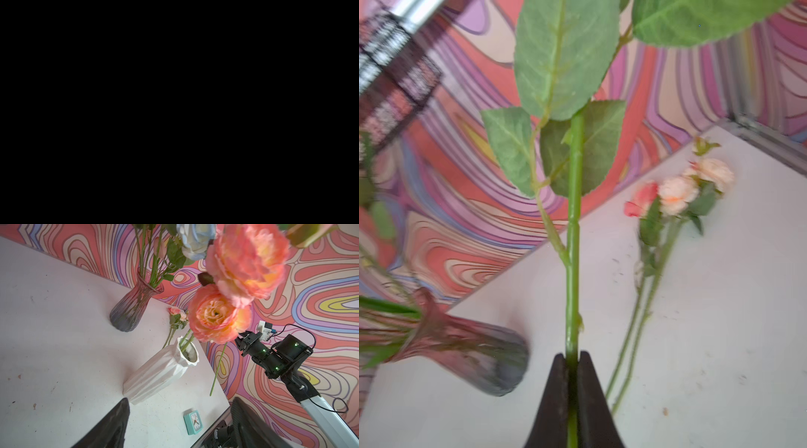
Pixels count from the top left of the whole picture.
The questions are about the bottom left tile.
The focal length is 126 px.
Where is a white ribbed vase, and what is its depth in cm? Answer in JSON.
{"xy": [157, 373], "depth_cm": 28.5}
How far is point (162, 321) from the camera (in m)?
0.72
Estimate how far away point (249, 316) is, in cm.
15.1
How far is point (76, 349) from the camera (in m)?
0.34
